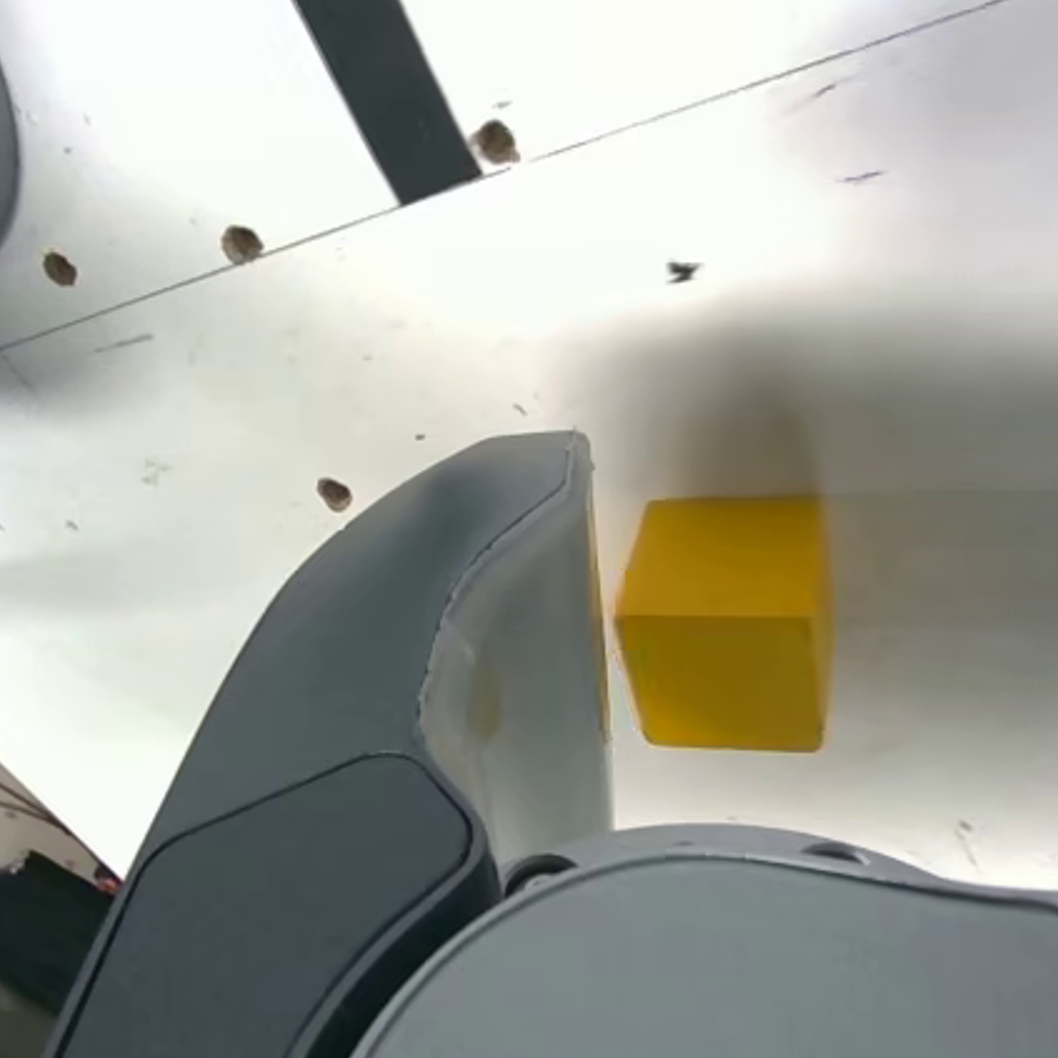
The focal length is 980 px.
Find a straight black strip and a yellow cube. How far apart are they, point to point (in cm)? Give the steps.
Straight black strip: at (366, 56), depth ~ 18.0 cm
Yellow cube: at (726, 619), depth ~ 19.3 cm
Difference across the image ~ 12.6 cm
Depth difference = 19.3 - 18.0 = 1.3 cm
Total distance = sqrt(difference across the image**2 + depth difference**2) = sqrt(12.6**2 + 1.3**2) = 12.7 cm
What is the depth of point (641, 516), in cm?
23.2
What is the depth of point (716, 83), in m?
0.169
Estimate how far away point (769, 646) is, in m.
0.194
